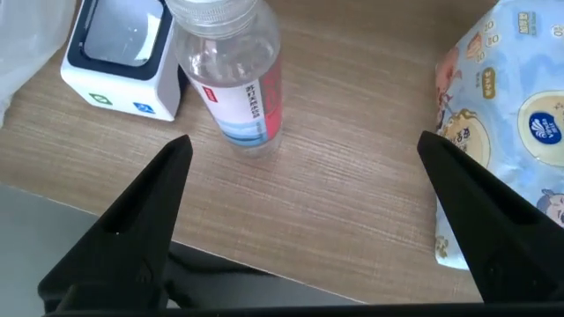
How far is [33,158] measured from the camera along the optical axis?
289 millimetres

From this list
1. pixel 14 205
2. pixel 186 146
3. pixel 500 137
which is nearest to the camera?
pixel 186 146

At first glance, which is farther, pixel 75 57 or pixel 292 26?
pixel 292 26

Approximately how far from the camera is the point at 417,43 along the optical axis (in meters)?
0.32

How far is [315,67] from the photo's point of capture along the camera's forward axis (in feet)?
1.04

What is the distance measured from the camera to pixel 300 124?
30.2 cm

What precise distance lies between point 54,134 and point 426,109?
39.2 centimetres

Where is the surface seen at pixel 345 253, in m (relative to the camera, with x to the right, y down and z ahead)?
(0.061, 0.092, 0.272)

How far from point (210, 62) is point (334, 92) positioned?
0.20 m

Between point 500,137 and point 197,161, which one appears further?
point 197,161

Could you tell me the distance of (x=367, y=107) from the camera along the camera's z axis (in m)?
0.31

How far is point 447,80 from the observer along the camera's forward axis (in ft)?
0.93

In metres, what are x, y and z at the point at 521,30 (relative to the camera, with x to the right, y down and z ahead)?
(0.181, -0.096, 0.216)

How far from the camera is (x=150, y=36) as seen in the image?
0.25 m

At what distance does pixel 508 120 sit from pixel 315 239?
0.18 meters

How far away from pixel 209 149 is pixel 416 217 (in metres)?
0.22

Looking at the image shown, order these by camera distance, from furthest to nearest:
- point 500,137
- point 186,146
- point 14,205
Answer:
point 14,205 > point 500,137 > point 186,146

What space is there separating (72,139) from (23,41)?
95 millimetres

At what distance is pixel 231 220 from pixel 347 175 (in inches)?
4.86

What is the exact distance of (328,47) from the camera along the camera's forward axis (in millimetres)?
320

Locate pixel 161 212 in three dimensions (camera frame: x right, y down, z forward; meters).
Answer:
(-0.037, 0.017, 0.089)

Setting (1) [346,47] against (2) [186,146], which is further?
(1) [346,47]

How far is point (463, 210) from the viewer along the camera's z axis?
0.09 m
